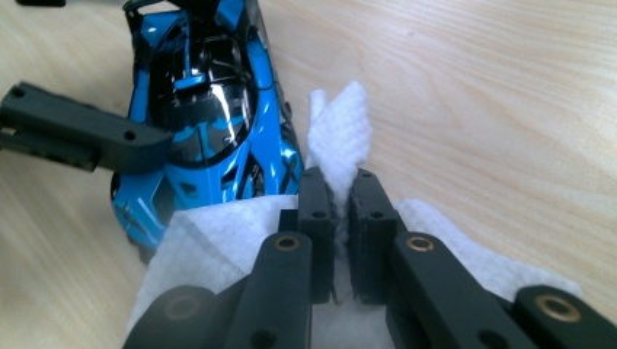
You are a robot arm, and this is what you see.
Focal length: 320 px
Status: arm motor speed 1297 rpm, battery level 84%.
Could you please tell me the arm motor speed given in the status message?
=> The arm motor speed is 1297 rpm.
Determine the additional camera distance of the point at 418,16 over the point at 19,211. I need it in millimetres.
=> 34 mm
In terms of distance to the camera, which is greater: the point at 550,35 or the white wipe at pixel 338,146?
=> the point at 550,35
Hey, which is nearer the camera, the point at 166,172 or the point at 28,109?
=> the point at 28,109
What's the distance to the point at 358,258 from the camera position? I need it in millimetres.
=> 74 mm
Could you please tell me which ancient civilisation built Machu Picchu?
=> Machu Picchu was built by the Inca civilisation in the 15th century.
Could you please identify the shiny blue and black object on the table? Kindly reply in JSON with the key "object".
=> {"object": "toy car"}
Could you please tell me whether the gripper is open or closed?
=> The gripper is closed, pinching some white material between its fingers.
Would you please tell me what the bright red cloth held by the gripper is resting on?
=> The cloth held by the gripper is actually white rather than red, and it is resting on a light wood-grain surface.
